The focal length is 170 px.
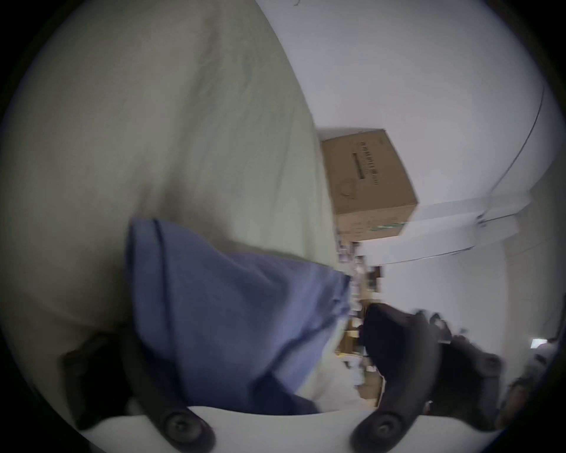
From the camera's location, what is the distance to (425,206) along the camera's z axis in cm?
188.9

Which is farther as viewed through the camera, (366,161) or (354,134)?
(354,134)

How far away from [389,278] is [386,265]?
266mm

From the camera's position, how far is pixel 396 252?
269.1 centimetres

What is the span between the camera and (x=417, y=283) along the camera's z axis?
8.137 feet

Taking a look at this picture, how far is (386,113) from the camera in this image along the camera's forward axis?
0.79m

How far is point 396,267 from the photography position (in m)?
2.74

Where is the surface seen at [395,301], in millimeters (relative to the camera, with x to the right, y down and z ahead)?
(2170, 1442, 2571)

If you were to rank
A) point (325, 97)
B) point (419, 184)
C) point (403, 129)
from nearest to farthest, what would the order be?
point (325, 97) < point (403, 129) < point (419, 184)

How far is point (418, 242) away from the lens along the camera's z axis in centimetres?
254.5

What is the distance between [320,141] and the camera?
3.537 feet

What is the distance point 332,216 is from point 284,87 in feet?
2.12

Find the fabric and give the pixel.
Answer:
(233, 310)

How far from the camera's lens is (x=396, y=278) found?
105.94 inches

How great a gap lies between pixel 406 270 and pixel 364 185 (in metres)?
2.88

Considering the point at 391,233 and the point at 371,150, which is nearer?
the point at 371,150

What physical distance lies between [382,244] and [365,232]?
87.50 inches

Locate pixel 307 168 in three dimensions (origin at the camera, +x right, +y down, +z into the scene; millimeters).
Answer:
(60, -146, 400)
